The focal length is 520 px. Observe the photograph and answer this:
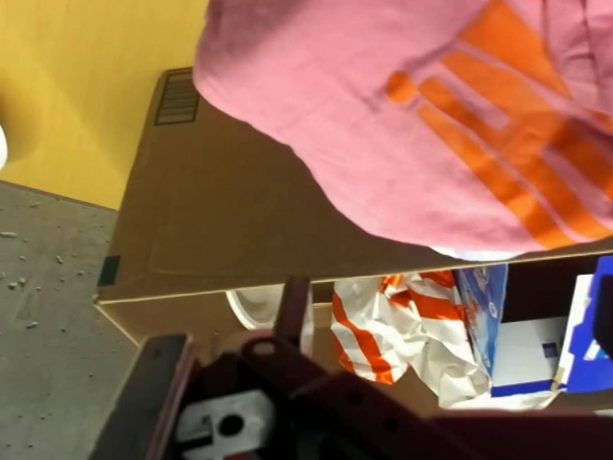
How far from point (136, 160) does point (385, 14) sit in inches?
13.26

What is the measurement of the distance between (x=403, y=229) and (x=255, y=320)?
0.442 metres

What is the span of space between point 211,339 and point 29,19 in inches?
14.07

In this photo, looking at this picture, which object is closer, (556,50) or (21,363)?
(556,50)

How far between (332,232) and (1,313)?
41.6cm

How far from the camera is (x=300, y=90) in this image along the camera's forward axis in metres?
0.220

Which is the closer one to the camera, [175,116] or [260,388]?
[260,388]

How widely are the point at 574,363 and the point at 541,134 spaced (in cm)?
36.1

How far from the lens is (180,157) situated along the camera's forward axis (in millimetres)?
466

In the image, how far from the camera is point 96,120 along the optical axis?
609 millimetres

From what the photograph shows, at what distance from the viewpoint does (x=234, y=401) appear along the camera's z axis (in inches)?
4.11

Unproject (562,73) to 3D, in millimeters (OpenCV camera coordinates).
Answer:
(91, -56, 180)

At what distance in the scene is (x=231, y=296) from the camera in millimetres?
641

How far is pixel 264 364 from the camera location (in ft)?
0.358

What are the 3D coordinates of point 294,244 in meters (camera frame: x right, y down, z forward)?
(-0.008, 0.010, 0.382)

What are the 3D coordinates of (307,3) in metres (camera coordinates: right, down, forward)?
(0.001, -0.084, 0.197)

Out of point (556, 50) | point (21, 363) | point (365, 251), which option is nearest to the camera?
point (556, 50)

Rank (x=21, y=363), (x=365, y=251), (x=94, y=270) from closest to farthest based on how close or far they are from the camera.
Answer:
(x=365, y=251)
(x=21, y=363)
(x=94, y=270)

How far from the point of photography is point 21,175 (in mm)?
682

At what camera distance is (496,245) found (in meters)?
0.230

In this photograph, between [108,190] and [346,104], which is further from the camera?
[108,190]

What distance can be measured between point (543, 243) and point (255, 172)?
0.874 feet

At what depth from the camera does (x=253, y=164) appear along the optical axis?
44.3cm
